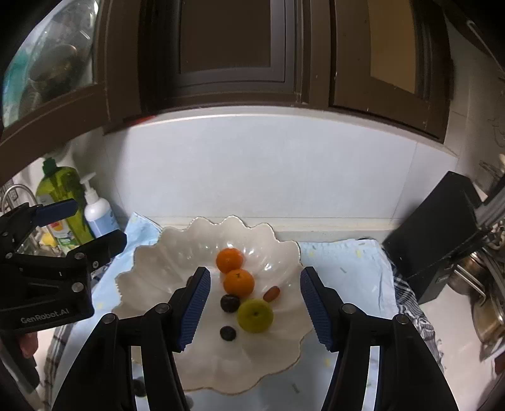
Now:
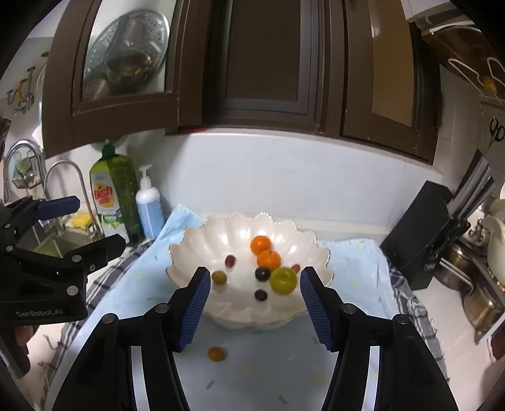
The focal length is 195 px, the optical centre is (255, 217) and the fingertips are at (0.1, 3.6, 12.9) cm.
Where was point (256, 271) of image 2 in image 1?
[222, 300]
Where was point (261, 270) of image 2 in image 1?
[228, 299]
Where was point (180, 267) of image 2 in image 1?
[131, 301]
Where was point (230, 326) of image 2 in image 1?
[189, 382]
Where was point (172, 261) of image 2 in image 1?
[121, 295]
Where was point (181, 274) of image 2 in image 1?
[133, 309]
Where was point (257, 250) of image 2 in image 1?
[225, 269]
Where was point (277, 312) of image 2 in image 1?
[249, 358]
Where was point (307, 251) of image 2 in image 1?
[288, 269]
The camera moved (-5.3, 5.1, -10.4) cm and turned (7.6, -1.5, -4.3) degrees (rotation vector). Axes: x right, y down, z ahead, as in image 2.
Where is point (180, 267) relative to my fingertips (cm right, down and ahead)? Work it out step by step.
Same point in image 1: (131, 301)
Lens distortion: too large to triangulate
Depth ≈ 31.2 cm
Right of the camera ≈ -12.9 cm
Down from the camera ≈ 8.6 cm
Offset = (right, down, depth) − fingertips = (-12.9, 8.6, 31.2) − (0.1, 3.6, 12.9) = (-13.0, 5.0, 18.3) cm
Between the fingers? no
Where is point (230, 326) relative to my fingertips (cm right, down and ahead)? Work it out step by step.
Same point in image 1: (189, 382)
Lens distortion: too large to triangulate
Depth ≈ 22.6 cm
Right of the camera ≈ -3.3 cm
Down from the camera ≈ 14.2 cm
Offset = (right, down, depth) − fingertips = (-3.3, 14.2, 22.6) − (0.1, 3.6, 12.9) = (-3.4, 10.6, 9.7) cm
Between the fingers? no
